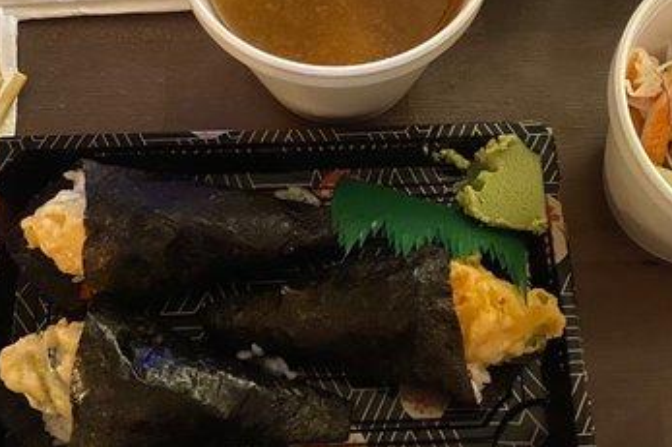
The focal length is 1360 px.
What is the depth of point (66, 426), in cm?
47.3
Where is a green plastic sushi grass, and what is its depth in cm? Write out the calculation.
Pixel: (421, 227)
Edge pixels: (332, 202), (525, 256)
Apparent size = √((525 − 332)² + (256 − 202)²) = 200 px
True size ≈ 7.3 cm
Distance from the camera = focal length × true size ÷ apparent size = 1360 × 7.3 ÷ 200 = 49.6 cm
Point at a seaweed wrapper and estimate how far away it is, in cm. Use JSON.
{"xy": [159, 403], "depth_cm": 46.3}
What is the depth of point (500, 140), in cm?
50.0
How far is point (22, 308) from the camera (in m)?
0.492
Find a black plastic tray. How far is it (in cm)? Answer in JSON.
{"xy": [382, 420], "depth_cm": 47.9}
